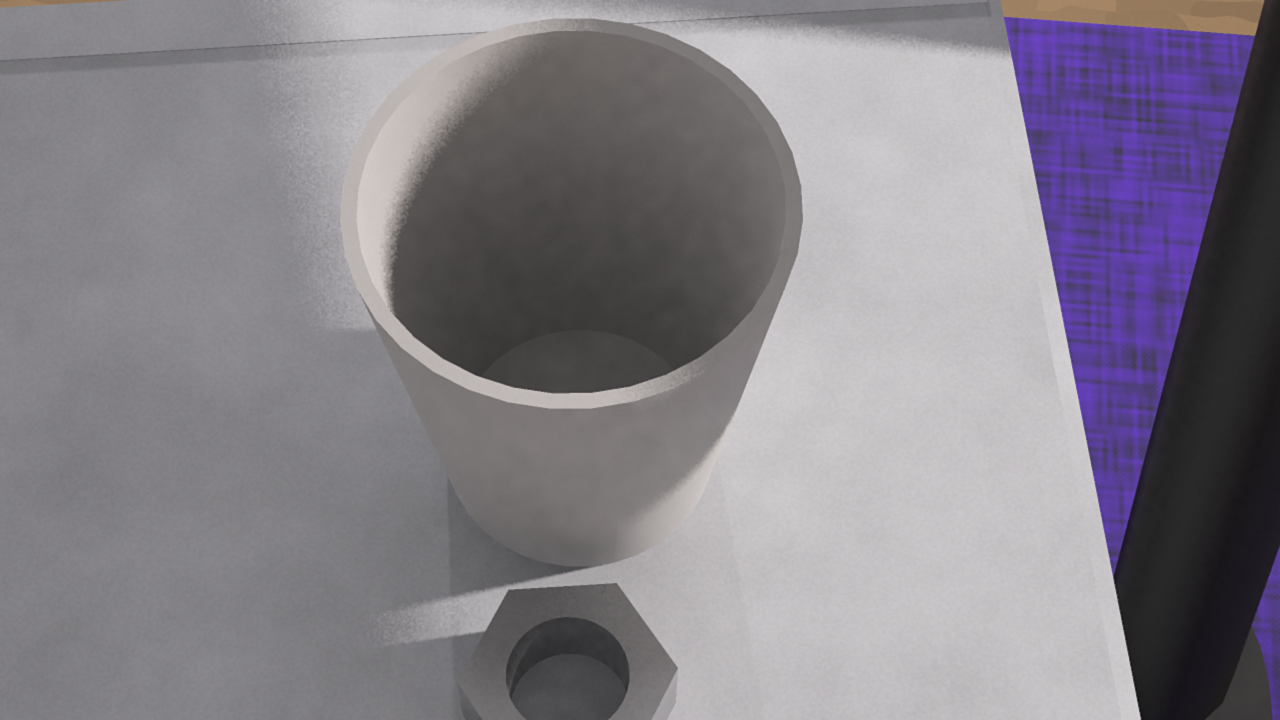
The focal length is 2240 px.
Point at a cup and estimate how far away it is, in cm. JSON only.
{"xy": [573, 272], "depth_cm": 49.0}
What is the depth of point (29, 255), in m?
0.520
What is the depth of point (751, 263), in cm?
44.2
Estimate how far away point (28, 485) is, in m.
0.492
